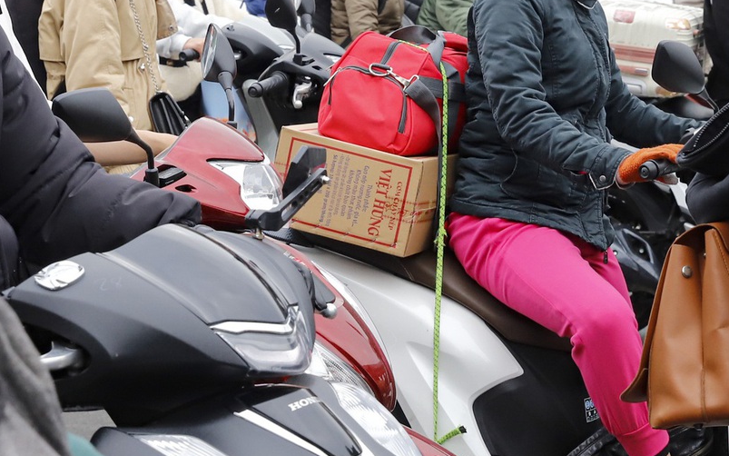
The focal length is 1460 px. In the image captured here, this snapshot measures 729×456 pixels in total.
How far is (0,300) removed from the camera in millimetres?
1357

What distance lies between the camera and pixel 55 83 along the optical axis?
5076 millimetres

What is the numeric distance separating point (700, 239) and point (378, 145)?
1611 millimetres

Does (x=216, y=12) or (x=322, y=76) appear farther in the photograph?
(x=216, y=12)

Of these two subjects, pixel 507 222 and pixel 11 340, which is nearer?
pixel 11 340

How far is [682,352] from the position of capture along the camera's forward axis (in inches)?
101

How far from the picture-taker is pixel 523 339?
4.08 meters

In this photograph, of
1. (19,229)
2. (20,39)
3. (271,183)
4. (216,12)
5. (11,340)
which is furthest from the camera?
(216,12)

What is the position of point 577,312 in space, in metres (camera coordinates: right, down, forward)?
(0.56, 0.22, 3.84)

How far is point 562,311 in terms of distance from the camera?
12.7ft

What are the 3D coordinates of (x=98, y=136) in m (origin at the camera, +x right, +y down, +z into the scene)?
(-0.58, -0.20, 3.19)

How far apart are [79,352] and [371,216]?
6.21ft

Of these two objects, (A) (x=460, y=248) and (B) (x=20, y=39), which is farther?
(B) (x=20, y=39)

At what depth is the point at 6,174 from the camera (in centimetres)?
285

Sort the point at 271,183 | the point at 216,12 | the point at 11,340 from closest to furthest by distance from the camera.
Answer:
the point at 11,340, the point at 271,183, the point at 216,12

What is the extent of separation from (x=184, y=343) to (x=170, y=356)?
29mm

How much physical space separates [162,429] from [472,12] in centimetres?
216

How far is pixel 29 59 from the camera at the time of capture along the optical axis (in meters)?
5.06

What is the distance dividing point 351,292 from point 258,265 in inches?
64.7

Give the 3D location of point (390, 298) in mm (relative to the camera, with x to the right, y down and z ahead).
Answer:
(74, 195, 4116)

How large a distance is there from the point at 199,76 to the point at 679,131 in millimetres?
2170

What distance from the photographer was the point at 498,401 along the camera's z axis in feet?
13.3

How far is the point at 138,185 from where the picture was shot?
9.36 feet
